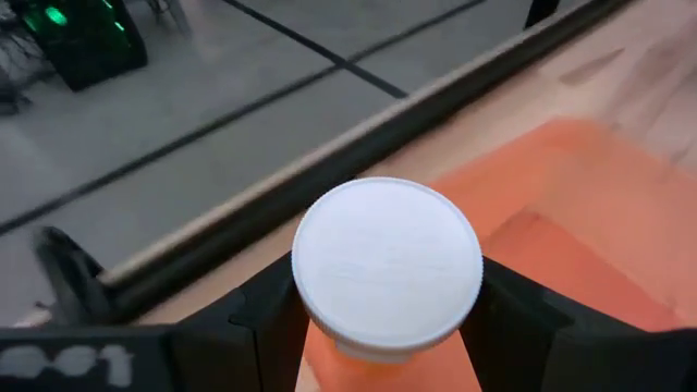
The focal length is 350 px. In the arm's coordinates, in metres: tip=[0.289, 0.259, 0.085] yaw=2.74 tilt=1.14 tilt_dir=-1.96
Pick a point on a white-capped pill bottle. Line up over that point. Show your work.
White-capped pill bottle: pixel (388, 266)
Where the gripper would land: (383, 261)
Offset right in the image ~ -0.001 m
Offset up in the image ~ -0.018 m
Image right, in the arm's axes = (cos(yaw), sin(yaw)) = (cos(2.74), sin(2.74)) = (-0.920, 0.391)
Image up, in the arm's axes = (-sin(yaw), cos(yaw)) = (-0.391, -0.920)
Move = offset right * image right + offset up * image up = -0.001 * (-0.920, 0.391) + (-0.018) * (-0.391, -0.920) = (0.008, 0.016) m
New position = tip + move = (0.289, 0.259) + (0.008, 0.016) = (0.297, 0.275) m
Length of the move = sqrt(0.008**2 + 0.016**2) = 0.018 m
Lined up to begin with (within 0.02 m)? 0.018 < 0.02, so yes
